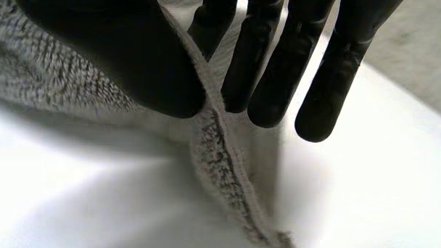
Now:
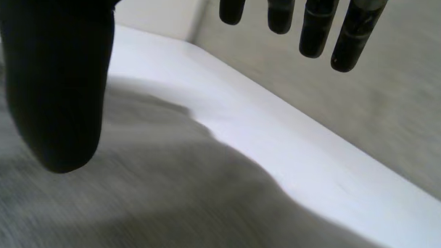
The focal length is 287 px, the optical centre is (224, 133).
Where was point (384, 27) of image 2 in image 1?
out of view
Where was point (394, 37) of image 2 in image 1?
out of view
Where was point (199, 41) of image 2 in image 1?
out of view
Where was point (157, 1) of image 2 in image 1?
out of view
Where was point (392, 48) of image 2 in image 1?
out of view
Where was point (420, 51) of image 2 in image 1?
out of view
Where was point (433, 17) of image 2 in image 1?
out of view
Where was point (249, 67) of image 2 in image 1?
out of view
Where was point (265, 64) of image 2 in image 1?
out of view
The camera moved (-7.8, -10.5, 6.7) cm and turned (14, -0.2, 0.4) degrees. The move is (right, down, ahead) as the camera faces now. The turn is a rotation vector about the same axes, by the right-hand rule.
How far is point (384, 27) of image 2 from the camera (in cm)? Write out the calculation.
In image 1: out of view, so can't triangulate
Depth by eye ≈ 56.5 cm
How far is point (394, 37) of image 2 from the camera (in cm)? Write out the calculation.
In image 1: out of view, so can't triangulate
Depth by eye ≈ 55.4 cm
